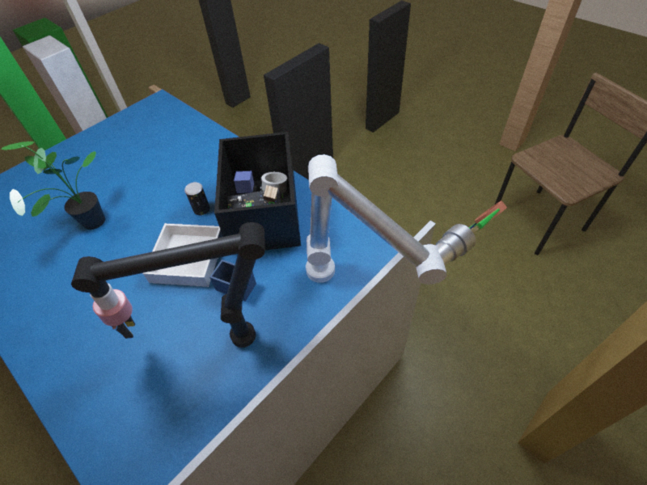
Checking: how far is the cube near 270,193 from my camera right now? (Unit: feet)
4.7
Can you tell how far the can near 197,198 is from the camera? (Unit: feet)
5.2
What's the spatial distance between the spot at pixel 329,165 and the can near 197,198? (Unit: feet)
2.2
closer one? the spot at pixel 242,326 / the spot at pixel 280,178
spot at pixel 242,326
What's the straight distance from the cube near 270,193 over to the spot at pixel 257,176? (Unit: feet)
1.1
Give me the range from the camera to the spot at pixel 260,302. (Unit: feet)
4.6
